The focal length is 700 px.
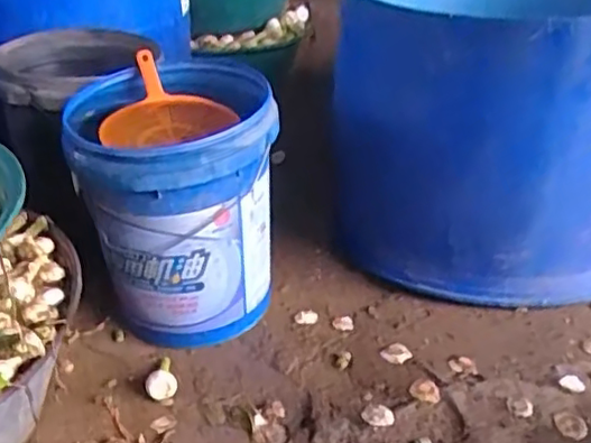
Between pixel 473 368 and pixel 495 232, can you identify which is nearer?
pixel 473 368

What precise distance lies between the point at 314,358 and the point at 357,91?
18.49 inches

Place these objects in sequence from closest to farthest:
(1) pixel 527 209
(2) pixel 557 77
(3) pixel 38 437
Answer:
(3) pixel 38 437 → (2) pixel 557 77 → (1) pixel 527 209

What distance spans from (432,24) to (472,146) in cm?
20.2

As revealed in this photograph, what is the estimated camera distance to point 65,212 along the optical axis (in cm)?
134.8

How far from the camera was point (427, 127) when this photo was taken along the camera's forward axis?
122.5cm

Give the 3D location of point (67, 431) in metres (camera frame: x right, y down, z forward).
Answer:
(-0.332, 0.307, 0.968)

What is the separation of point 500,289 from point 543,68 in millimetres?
371

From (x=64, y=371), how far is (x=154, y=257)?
0.255 meters

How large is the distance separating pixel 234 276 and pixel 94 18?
753mm

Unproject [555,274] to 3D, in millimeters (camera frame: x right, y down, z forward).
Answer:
(425, 91, 1236)

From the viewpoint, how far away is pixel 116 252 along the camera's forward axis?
1058 mm

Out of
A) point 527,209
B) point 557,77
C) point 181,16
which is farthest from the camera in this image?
point 181,16

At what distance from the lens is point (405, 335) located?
1167mm

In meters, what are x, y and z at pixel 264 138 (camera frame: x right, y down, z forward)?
(-0.048, -0.118, 1.022)

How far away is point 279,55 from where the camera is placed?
229.0 centimetres

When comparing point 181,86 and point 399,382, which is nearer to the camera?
point 399,382

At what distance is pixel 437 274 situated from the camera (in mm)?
1280

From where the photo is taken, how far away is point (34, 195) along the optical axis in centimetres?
132.5

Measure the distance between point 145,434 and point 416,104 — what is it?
2.261ft

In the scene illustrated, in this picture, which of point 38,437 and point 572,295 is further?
point 572,295

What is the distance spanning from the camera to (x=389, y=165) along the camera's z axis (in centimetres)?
129.9

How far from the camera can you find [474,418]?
1016 mm
